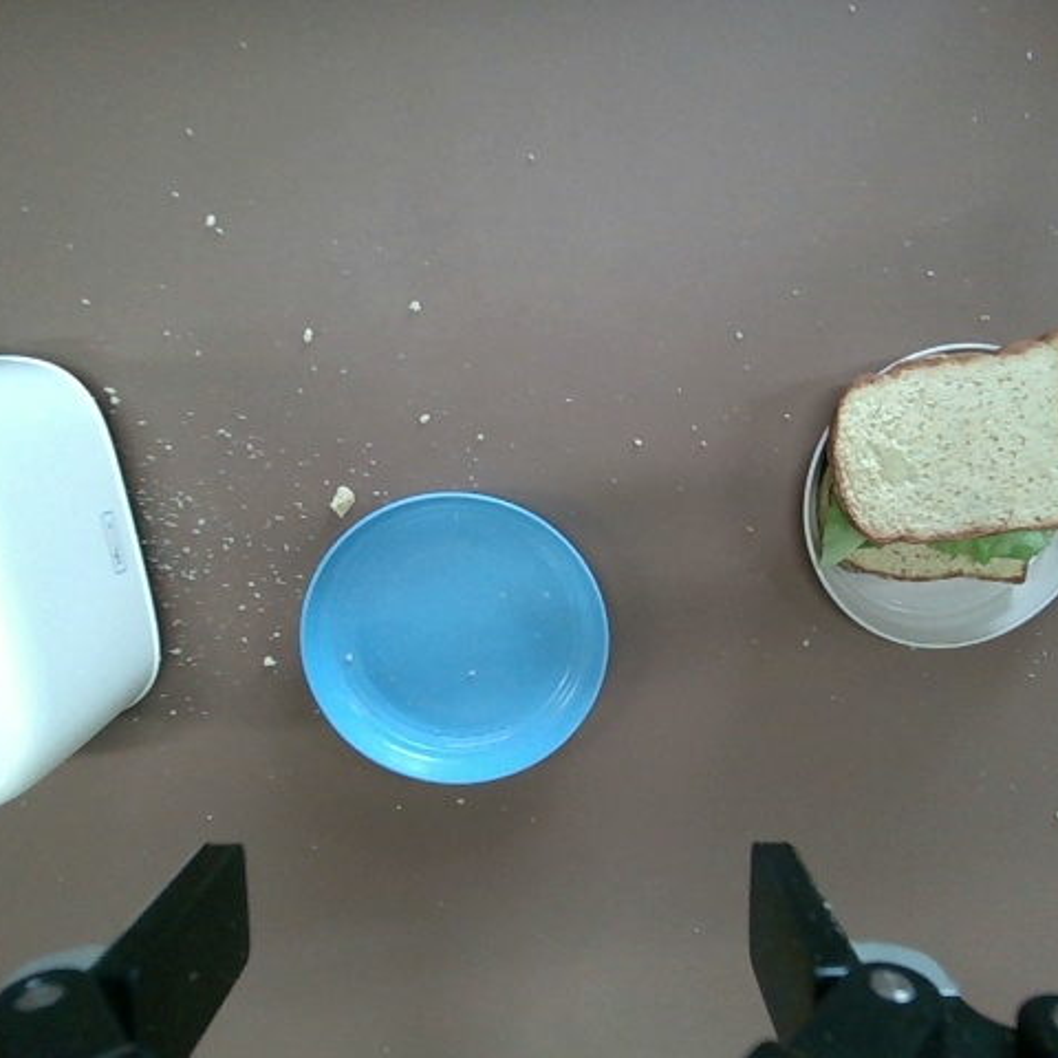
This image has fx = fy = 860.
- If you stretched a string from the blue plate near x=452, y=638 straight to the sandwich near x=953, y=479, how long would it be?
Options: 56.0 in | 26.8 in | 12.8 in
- 12.8 in
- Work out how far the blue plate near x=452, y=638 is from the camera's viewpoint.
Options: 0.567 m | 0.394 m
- 0.567 m
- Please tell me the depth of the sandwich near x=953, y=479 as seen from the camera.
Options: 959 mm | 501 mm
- 501 mm
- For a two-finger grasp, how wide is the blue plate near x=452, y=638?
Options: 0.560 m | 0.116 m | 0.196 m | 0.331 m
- 0.196 m
